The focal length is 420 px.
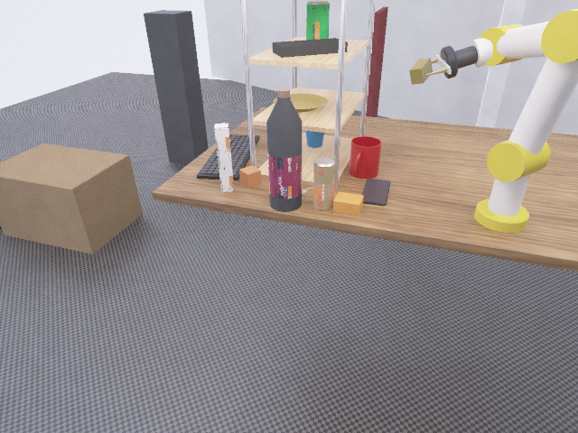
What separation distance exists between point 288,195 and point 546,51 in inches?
24.80

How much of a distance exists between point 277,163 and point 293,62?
10.62 inches

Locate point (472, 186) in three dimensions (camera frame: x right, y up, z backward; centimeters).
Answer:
(53.9, 8.9, -122.4)

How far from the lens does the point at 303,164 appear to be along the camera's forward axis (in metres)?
1.339

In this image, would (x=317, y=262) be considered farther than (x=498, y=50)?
Yes

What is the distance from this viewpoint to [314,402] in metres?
1.599

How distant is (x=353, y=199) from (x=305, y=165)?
0.288 m

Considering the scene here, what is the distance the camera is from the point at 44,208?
2.362m

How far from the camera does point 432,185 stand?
4.042ft

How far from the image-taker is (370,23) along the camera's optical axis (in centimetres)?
131.4

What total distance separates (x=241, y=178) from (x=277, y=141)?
0.877 feet

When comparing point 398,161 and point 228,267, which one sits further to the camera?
point 228,267

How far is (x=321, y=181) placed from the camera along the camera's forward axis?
3.498 ft

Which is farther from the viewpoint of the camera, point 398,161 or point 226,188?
point 398,161

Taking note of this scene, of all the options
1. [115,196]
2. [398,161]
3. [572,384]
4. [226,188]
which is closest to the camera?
[226,188]

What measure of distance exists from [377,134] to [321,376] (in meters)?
0.993

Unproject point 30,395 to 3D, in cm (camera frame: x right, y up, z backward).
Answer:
(-101.8, -70.6, -164.1)

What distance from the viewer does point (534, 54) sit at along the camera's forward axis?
91.5 cm

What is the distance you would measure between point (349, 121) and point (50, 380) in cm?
162.3

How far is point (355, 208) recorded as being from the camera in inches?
42.69

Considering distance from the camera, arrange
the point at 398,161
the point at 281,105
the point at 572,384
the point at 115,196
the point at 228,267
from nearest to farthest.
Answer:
the point at 281,105 < the point at 398,161 < the point at 572,384 < the point at 228,267 < the point at 115,196

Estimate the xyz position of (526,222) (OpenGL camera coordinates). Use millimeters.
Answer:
(572, -14, -1006)

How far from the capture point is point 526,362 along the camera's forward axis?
68.83 inches
